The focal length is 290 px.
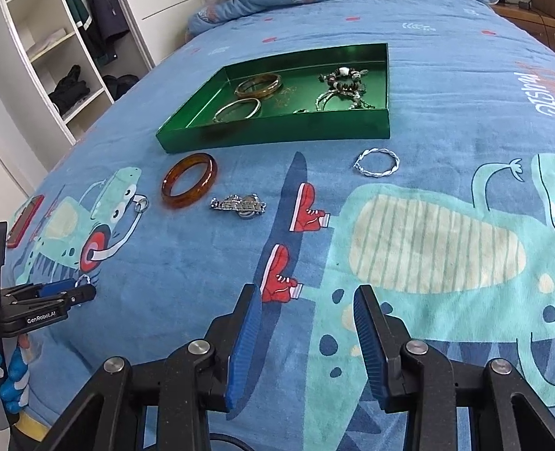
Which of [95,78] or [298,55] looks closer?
[298,55]

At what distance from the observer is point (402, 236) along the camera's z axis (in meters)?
0.20

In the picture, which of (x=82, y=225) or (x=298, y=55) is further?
(x=298, y=55)

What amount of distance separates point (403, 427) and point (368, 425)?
0.02 metres

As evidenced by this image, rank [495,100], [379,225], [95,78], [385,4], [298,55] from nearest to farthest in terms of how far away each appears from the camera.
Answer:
[379,225]
[495,100]
[298,55]
[385,4]
[95,78]

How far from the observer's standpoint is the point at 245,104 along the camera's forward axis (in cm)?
40.1

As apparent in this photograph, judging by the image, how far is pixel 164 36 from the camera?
1423 millimetres

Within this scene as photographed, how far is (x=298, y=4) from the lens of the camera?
1090mm

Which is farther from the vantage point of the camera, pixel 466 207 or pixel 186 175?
pixel 186 175

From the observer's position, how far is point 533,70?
288 mm

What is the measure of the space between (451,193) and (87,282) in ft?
1.29

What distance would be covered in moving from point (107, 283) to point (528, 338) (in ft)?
1.24

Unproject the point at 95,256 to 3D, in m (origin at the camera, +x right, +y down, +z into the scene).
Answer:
(-0.230, 0.041, 0.314)

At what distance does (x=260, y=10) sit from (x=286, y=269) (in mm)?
1461

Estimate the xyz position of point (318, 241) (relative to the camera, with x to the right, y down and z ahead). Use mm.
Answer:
(32, 12, 222)

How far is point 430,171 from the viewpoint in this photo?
0.730 feet

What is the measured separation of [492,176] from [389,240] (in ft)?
0.38

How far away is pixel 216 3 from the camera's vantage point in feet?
3.91

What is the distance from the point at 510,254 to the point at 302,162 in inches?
7.96

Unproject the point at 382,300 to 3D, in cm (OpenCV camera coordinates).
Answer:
(6.7, 5.0, 17.6)

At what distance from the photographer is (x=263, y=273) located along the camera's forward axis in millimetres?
219

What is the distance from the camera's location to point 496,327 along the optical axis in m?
0.14

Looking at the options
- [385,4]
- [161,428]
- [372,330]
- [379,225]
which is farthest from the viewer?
[385,4]
